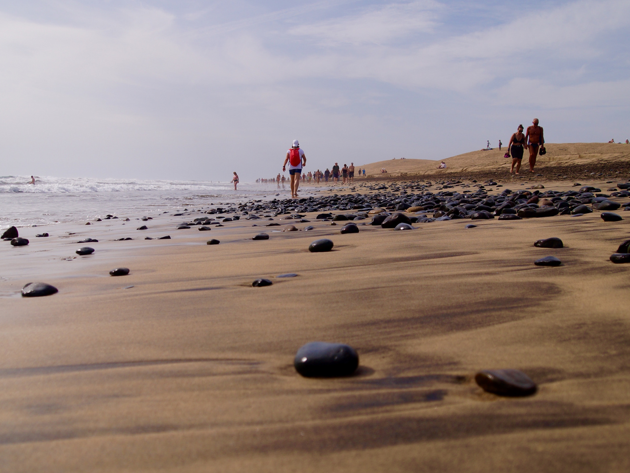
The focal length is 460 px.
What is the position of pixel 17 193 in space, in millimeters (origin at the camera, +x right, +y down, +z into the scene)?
(-14617, -2114, 21437)

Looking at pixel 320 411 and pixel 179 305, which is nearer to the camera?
pixel 320 411

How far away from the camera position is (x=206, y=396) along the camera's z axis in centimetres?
107

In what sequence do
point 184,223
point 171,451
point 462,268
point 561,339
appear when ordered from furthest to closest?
1. point 184,223
2. point 462,268
3. point 561,339
4. point 171,451

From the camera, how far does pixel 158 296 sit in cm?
213

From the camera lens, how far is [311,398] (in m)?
1.04

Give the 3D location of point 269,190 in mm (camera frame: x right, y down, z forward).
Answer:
(-3135, -3158, 31386)

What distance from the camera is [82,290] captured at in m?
2.34

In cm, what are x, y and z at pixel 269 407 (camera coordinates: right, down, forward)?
(-10, 38, 100)

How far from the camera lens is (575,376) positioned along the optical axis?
109cm

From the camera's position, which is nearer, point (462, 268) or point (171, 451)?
point (171, 451)

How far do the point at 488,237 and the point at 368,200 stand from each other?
7051 millimetres

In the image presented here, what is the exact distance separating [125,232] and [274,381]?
5529mm

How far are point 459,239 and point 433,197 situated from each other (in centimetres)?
610

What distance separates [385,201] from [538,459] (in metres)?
8.76

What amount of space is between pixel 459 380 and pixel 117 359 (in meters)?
0.94

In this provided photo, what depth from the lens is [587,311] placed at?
1562mm

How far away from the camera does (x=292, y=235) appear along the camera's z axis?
15.4ft

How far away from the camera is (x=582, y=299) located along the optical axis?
5.60ft

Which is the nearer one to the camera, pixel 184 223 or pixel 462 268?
pixel 462 268

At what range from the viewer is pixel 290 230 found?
16.9ft

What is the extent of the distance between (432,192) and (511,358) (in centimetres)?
1167

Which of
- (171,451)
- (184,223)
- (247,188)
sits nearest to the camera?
(171,451)
